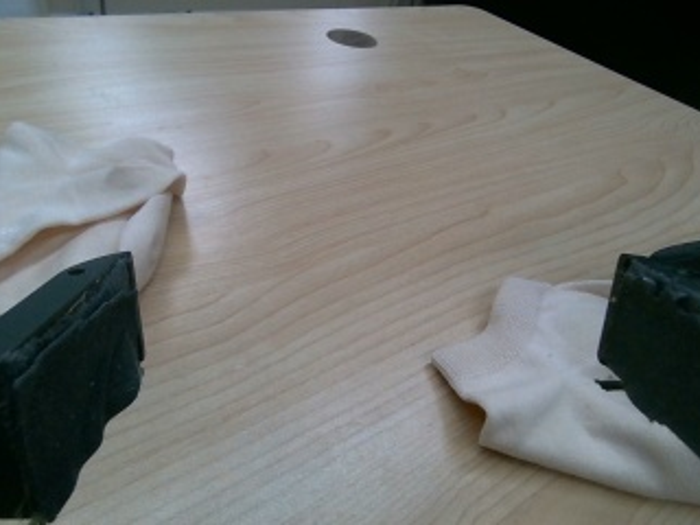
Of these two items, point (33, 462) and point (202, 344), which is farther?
point (202, 344)

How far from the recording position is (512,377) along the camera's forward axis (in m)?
0.18

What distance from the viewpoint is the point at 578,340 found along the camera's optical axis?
0.19 metres

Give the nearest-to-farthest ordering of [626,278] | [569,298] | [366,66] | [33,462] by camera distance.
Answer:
[33,462] < [626,278] < [569,298] < [366,66]

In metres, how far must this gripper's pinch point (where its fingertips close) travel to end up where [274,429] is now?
0.07

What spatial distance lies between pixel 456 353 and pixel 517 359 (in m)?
0.02

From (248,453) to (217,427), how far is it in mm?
13

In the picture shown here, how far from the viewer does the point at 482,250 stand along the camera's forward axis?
246 millimetres

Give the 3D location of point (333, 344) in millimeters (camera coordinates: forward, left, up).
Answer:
(185, 7, -32)

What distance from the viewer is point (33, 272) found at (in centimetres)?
18.0

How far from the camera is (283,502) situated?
0.455 feet

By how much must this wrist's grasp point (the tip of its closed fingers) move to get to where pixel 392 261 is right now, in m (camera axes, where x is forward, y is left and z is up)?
(0.114, -0.017, 0.003)

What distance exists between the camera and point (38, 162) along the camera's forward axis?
0.21 meters

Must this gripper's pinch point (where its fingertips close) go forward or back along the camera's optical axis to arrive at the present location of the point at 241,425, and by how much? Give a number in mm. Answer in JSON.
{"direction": "forward", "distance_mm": 41}

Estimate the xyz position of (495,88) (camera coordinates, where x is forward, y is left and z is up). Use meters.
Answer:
(0.419, -0.125, 0.151)

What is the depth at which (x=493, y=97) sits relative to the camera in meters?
0.40

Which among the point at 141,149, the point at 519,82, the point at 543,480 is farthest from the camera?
the point at 519,82

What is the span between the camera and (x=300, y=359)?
176mm

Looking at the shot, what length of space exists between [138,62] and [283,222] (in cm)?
20.4

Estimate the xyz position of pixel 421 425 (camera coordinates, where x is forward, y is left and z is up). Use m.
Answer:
(0.166, -0.024, -0.057)

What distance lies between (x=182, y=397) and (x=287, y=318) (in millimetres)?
51

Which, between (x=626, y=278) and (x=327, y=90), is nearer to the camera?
(x=626, y=278)

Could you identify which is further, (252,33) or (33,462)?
(252,33)

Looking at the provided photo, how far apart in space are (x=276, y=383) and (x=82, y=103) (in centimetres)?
22.8

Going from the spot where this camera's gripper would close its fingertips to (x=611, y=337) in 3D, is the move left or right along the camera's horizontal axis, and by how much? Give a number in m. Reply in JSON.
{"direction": "right", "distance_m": 0.043}

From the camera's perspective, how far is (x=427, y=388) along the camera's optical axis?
0.18 m

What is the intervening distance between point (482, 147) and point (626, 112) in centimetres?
19.3
